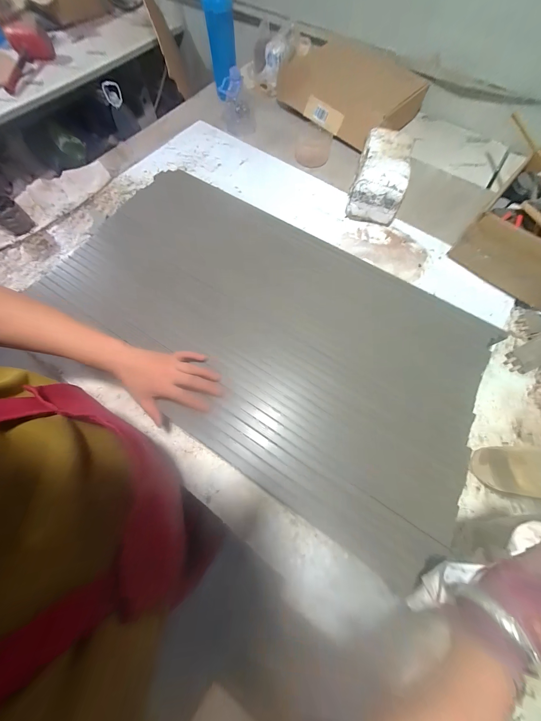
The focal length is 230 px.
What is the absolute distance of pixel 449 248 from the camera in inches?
23.83

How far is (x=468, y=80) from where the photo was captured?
781 mm

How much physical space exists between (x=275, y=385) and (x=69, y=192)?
2.773 ft

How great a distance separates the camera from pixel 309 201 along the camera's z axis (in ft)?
2.22

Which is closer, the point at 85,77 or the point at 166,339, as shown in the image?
the point at 166,339

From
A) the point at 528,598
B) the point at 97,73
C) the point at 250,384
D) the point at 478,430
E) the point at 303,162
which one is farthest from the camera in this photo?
the point at 97,73

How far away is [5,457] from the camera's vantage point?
170 millimetres

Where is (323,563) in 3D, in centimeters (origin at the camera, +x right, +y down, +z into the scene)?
(8.5, 32.4, 36.7)

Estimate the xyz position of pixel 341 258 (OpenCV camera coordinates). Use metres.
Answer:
(0.153, -0.221, 0.498)

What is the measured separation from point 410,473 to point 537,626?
0.17 metres

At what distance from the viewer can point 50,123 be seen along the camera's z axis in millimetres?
1156

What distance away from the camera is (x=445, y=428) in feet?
1.28

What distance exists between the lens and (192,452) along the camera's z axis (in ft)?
1.37

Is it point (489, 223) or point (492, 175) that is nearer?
point (489, 223)

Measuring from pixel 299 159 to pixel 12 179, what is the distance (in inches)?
59.07

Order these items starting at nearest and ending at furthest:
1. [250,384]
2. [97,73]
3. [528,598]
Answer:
[528,598]
[250,384]
[97,73]

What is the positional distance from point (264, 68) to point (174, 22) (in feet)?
2.89

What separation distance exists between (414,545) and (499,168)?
111.6 centimetres

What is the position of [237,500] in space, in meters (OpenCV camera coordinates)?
(-0.056, 0.238, 0.391)

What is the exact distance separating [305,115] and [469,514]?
3.873 feet

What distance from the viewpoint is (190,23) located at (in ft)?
4.24

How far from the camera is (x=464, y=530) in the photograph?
15.90 inches
